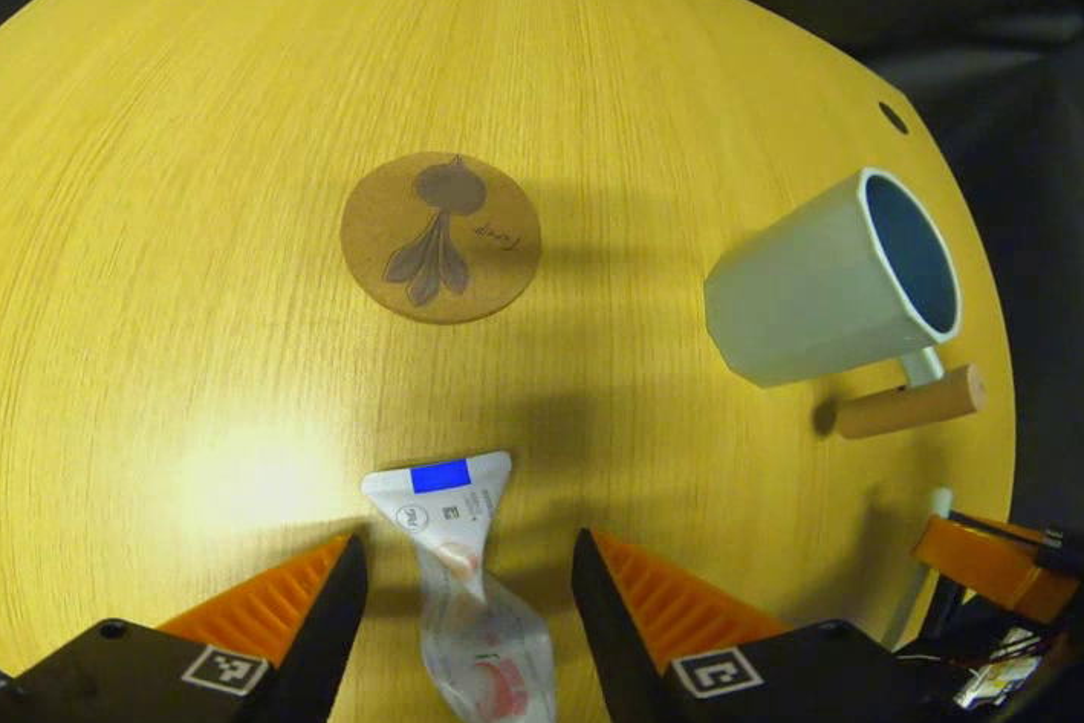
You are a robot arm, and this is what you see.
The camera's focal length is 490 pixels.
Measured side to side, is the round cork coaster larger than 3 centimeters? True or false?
true
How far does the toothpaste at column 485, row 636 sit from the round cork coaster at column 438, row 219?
about 15.9 centimeters
